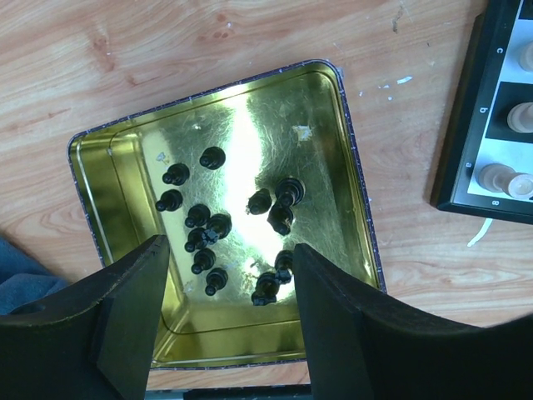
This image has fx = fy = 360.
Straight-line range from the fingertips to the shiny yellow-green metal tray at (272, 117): 4.8 inches.
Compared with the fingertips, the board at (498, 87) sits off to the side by 5.8 inches to the right.
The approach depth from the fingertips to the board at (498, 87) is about 3.9 inches.
